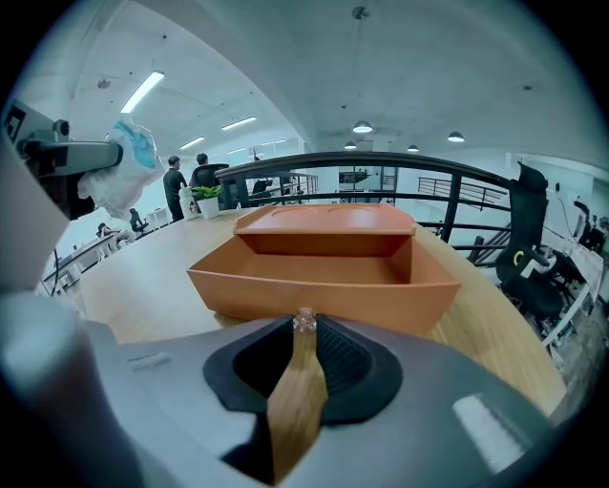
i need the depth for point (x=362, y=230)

~16.8 cm

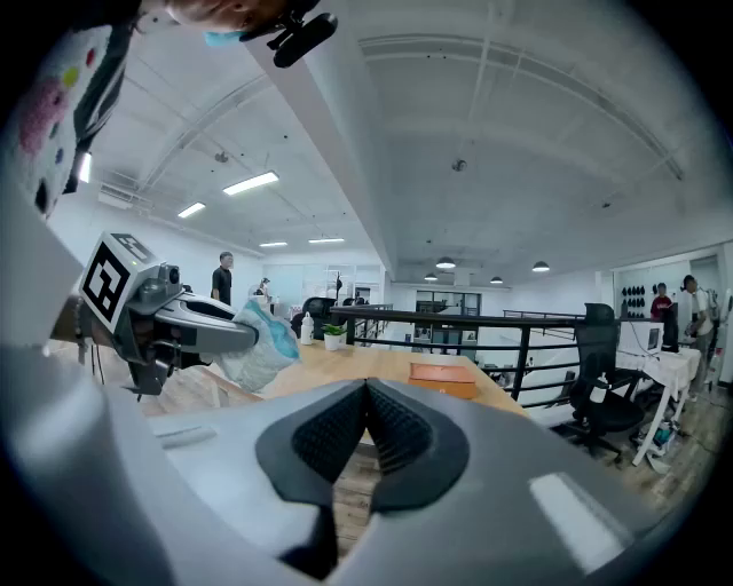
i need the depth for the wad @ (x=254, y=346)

~15.7 cm

